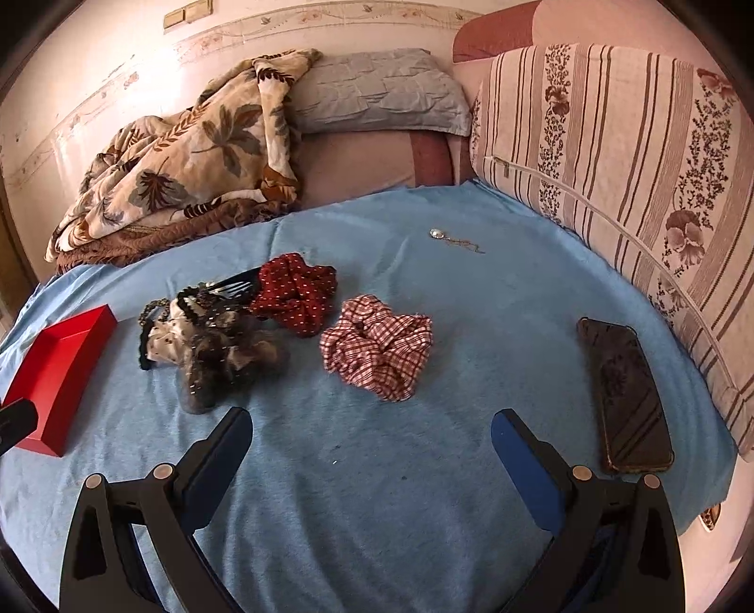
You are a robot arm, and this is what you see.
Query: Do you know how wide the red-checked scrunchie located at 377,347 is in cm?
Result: 7.8 cm
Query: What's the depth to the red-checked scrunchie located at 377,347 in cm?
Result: 20.9 cm
